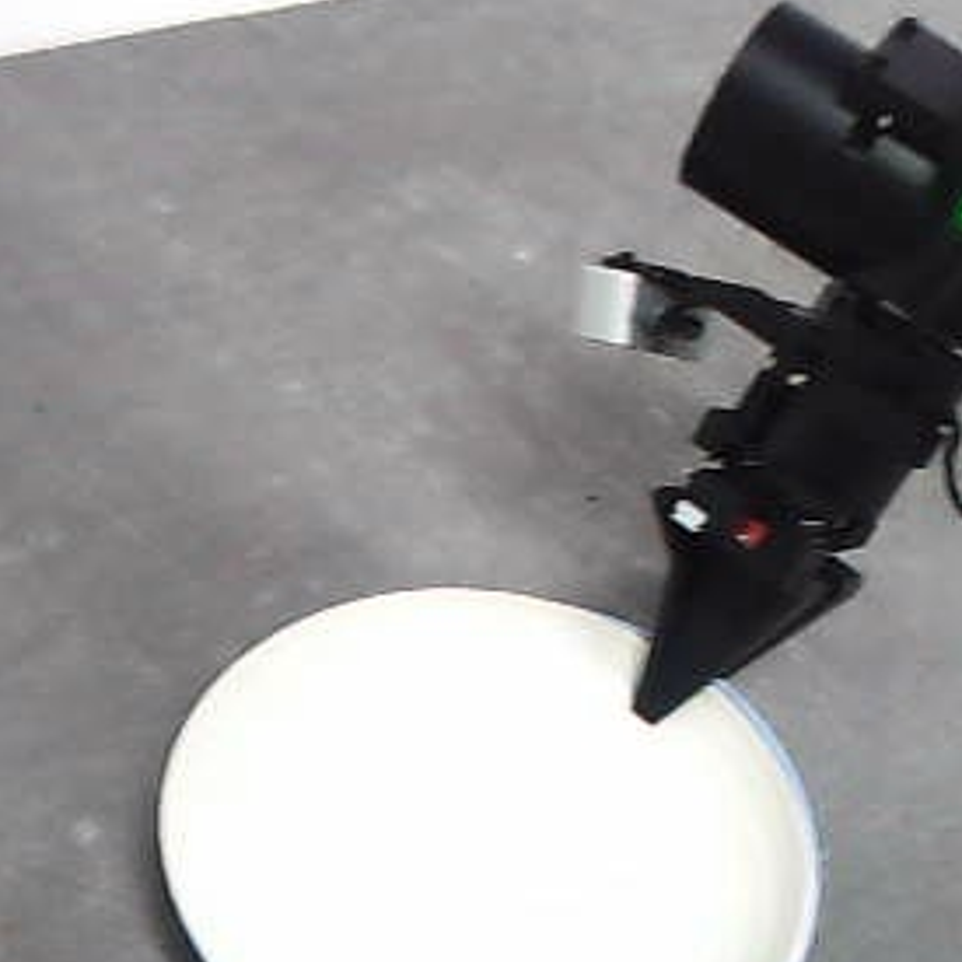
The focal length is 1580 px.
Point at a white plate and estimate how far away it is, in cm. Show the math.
Position in the image: (491, 900)
Endpoints: (162, 864), (816, 864)
Size in the image = 816 - 162 = 654 px
Real size ≈ 21.0 cm
Distance = focal length * real size / size in the image = 1580 * 21.0 / 654 = 50.7 cm
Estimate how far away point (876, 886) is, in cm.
54.3
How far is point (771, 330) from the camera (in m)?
0.52
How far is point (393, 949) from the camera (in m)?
0.48
